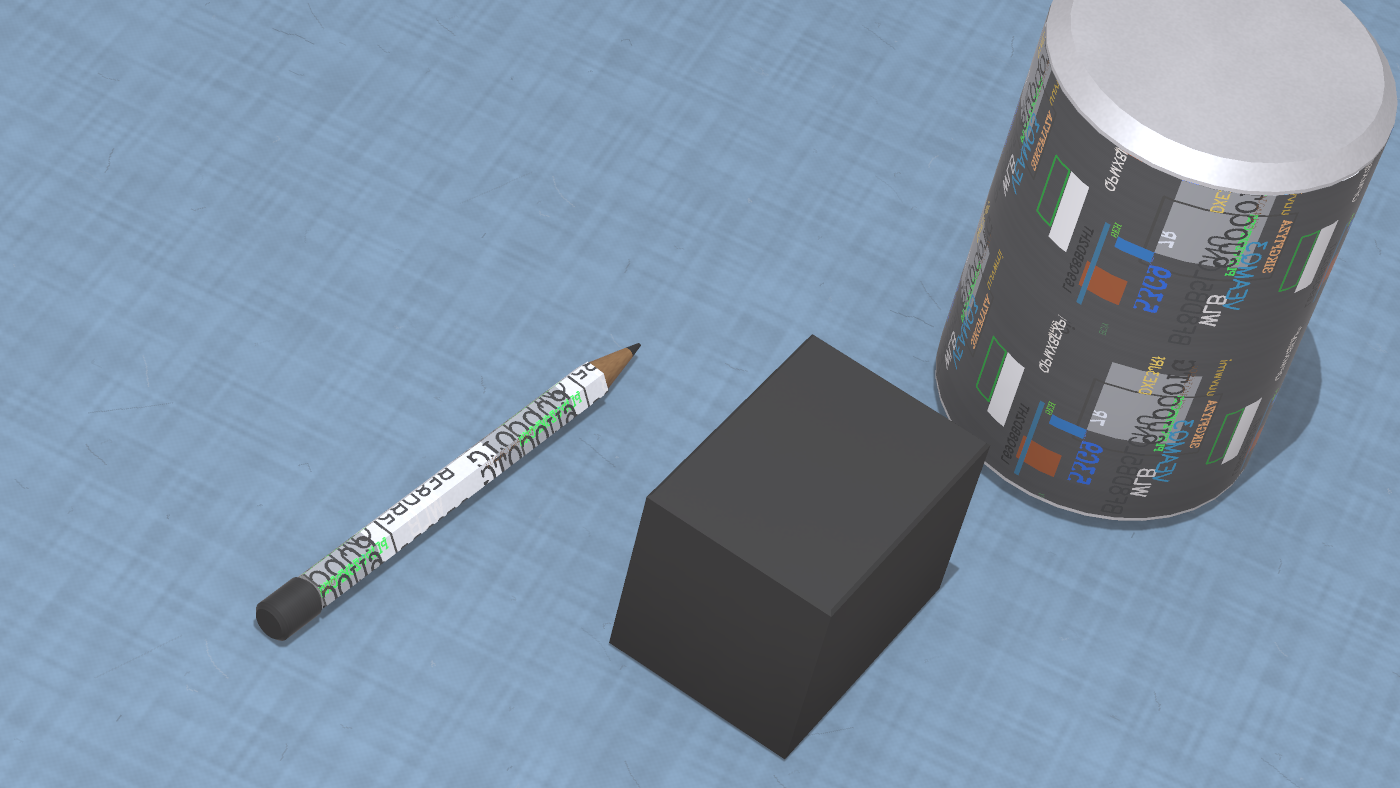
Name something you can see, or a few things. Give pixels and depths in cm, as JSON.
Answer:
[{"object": "pencil", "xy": [437, 497], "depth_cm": 78.2}, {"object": "can", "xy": [1159, 243], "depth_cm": 75.7}]

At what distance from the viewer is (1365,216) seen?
35.61 inches

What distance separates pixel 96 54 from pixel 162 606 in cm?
16.2

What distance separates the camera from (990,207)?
79.9 centimetres

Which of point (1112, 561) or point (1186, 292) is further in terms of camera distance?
point (1112, 561)

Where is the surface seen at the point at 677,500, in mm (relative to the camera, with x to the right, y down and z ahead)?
(-4, 21, 740)

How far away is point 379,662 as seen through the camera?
2.497 ft

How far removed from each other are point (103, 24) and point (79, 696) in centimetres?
19.5

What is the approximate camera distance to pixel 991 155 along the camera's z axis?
89.5 centimetres

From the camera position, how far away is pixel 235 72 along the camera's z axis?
86.8 centimetres

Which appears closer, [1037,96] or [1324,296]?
[1037,96]

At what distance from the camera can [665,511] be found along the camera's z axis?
73.9 centimetres

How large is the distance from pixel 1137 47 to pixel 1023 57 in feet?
0.529

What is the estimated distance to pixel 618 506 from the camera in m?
0.800

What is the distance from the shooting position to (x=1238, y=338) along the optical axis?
77.8cm

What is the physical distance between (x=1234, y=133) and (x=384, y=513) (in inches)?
7.49

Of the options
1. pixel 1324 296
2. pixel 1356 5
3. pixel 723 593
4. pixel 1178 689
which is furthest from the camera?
pixel 1356 5

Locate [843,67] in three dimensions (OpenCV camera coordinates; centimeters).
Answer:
(3.5, -7.9, 90.7)
